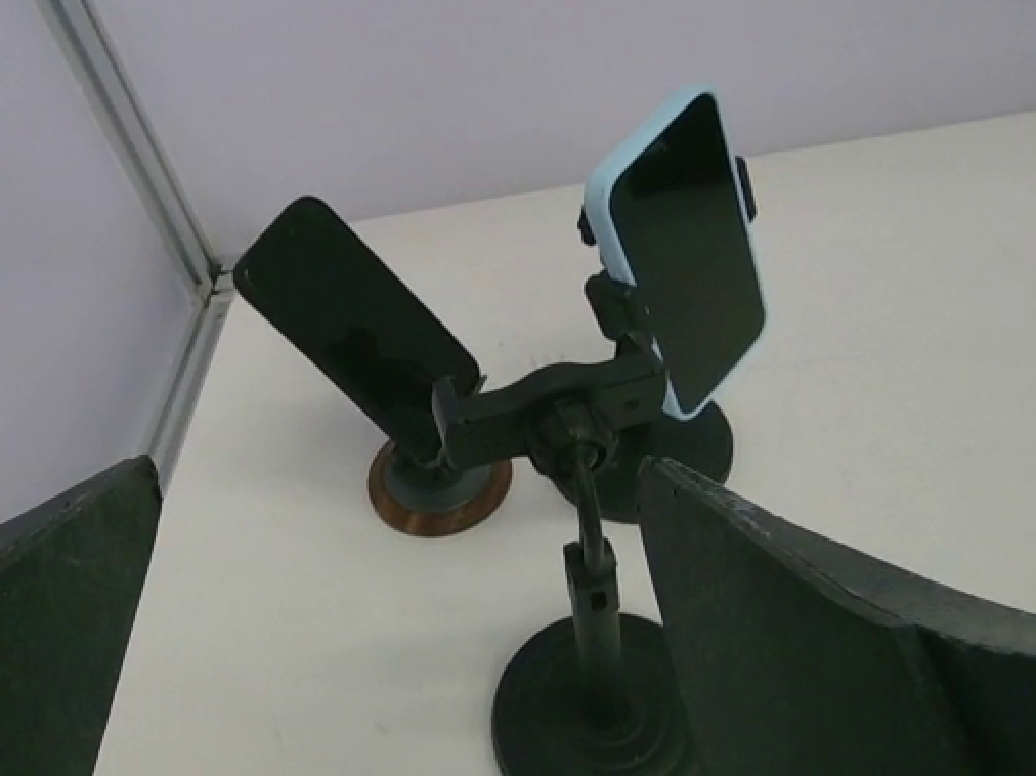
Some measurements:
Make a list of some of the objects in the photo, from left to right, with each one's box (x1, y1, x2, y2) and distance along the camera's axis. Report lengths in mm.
1. black smartphone: [233, 197, 481, 463]; 421 mm
2. black phone stand: [555, 274, 733, 522]; 473 mm
3. light blue smartphone: [584, 86, 766, 420]; 325 mm

